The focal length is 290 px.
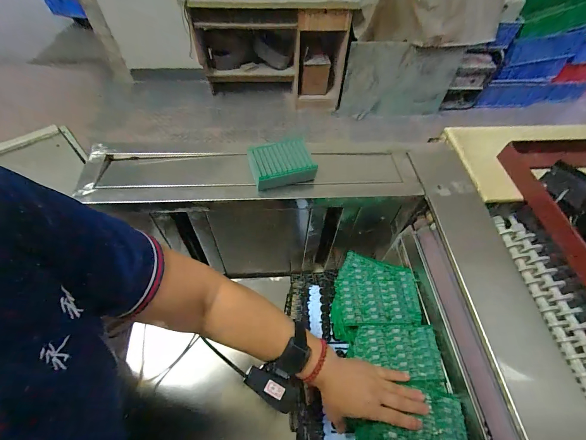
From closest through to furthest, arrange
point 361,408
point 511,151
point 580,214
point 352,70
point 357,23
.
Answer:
1. point 361,408
2. point 580,214
3. point 511,151
4. point 357,23
5. point 352,70

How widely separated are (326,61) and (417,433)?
2.345m

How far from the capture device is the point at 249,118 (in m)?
2.563

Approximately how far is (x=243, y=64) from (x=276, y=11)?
481 mm

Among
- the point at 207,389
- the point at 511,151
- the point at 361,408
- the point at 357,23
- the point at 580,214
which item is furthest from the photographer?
the point at 357,23

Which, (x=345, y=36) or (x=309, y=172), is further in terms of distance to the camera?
(x=345, y=36)

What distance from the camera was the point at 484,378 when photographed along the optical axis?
0.450 meters

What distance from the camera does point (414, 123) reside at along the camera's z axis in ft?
8.499

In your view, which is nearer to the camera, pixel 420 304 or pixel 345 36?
pixel 420 304

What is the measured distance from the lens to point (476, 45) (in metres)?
2.163

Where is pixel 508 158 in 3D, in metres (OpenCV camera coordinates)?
(0.438, -0.125, 0.575)

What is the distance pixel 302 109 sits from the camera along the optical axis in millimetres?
2547

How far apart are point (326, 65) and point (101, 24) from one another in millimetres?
1660

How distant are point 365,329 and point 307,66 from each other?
223.3 cm

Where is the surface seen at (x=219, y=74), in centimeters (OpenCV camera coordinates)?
(-56.5, -113.0, 227.7)

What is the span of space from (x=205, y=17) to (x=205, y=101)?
65.8cm

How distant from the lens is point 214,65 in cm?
225.3

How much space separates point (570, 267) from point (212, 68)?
7.905 ft

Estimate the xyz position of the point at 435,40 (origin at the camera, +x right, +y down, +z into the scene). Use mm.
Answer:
(1023, -1280, 2044)

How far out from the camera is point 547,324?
46.1cm

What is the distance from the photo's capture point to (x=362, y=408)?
0.411 meters

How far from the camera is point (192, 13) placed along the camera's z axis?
5.666 ft

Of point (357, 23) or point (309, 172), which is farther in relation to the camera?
point (357, 23)
